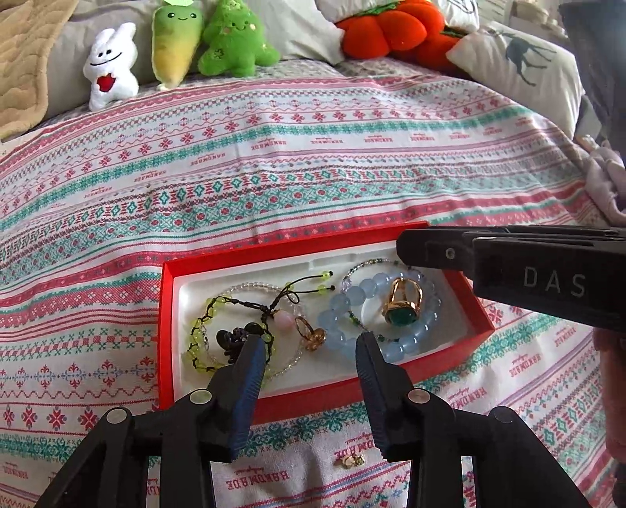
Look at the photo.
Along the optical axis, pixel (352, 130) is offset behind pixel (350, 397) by 20.2 centimetres.
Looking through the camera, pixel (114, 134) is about 29.7 centimetres away.
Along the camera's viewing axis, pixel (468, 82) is 37.1 centimetres out.
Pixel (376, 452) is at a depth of 14.5 centimetres.
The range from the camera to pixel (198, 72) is 47.9 centimetres.
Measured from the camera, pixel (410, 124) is 36.2 centimetres away.
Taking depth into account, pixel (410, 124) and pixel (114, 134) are 41.9 centimetres apart.
